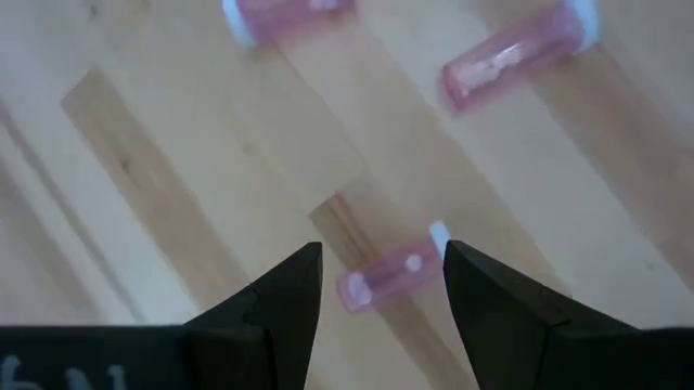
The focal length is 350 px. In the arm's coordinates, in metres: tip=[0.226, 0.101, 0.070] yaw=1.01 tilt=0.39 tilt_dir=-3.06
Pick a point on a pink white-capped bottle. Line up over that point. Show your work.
Pink white-capped bottle: pixel (386, 280)
Going straight down, the gripper lands at: (408, 224)
Offset right in the image ≈ -0.010 m
Offset up in the image ≈ -0.027 m
Image right, in the arm's axes = (cos(yaw), sin(yaw)) = (cos(1.01), sin(1.01)) = (0.532, 0.847)
Image up, in the arm's axes = (-sin(yaw), cos(yaw)) = (-0.847, 0.532)
Move = offset right × image right + offset up × image up = -0.010 × (0.532, 0.847) + (-0.027) × (-0.847, 0.532) = (0.018, -0.023) m
Target = tip + move = (0.226, 0.101) + (0.018, -0.023) = (0.244, 0.078) m
Length of the move = √(0.018² + (-0.023)²) = 0.029 m
Lined up before moving (within 0.02 m)? 0.029 ≥ 0.02, so no
